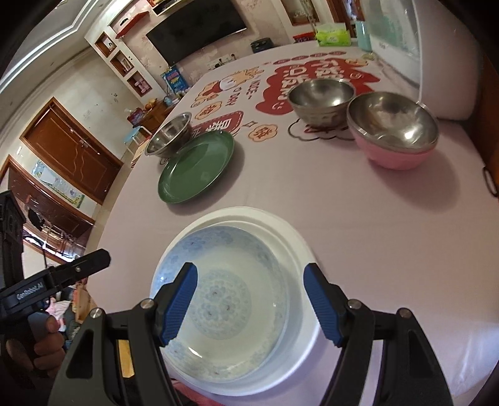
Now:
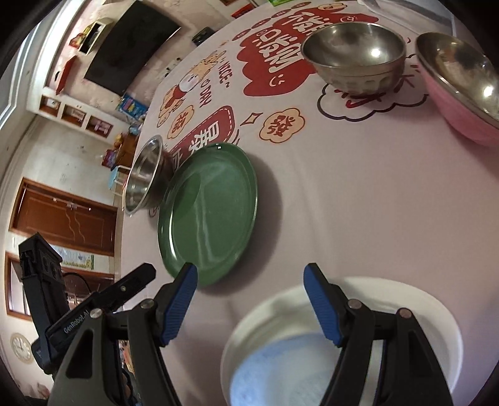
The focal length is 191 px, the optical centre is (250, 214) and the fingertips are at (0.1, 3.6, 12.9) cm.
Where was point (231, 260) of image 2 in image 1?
[193, 195]
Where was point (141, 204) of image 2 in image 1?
[157, 151]
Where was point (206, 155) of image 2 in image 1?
[213, 136]
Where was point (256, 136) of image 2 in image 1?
[246, 135]
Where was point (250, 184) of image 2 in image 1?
[227, 158]
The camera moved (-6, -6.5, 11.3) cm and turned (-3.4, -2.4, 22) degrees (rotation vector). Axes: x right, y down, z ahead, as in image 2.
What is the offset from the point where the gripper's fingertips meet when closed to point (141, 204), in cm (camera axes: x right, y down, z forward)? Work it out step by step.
In image 1: (157, 151)
Lens distortion: too large to triangulate
Depth: about 25.8 cm
Right of the camera: about -16.8 cm
Down from the camera: about -1.6 cm
From the fingertips = (right, down, depth) - fingertips = (-16.8, -1.6, 25.8) - (0.1, 3.6, 12.9) = (-16.9, -5.2, 12.9) cm
Between the fingers? no
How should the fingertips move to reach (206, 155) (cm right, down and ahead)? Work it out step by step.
In image 1: (213, 136)
Lens distortion: too large to triangulate
Depth: about 23.7 cm
Right of the camera: about -5.7 cm
Down from the camera: about -7.8 cm
From the fingertips = (right, down, depth) - fingertips = (-5.7, -7.8, 23.7) - (0.1, 3.6, 12.9) = (-5.8, -11.4, 10.8) cm
Between the fingers? no
